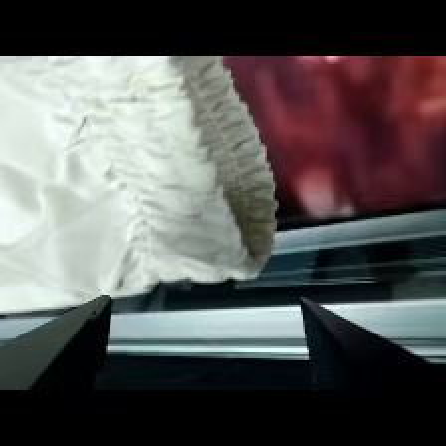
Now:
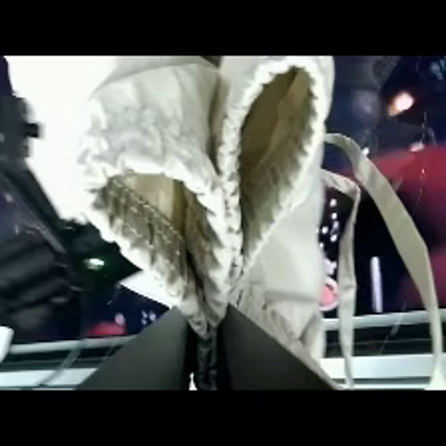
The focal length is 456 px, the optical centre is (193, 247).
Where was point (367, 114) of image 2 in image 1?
out of view
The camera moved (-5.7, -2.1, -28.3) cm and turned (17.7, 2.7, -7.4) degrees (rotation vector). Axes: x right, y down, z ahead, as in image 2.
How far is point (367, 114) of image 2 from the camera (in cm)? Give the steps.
Match in image 1: out of view, so can't triangulate
Estimated depth ≈ 38.7 cm
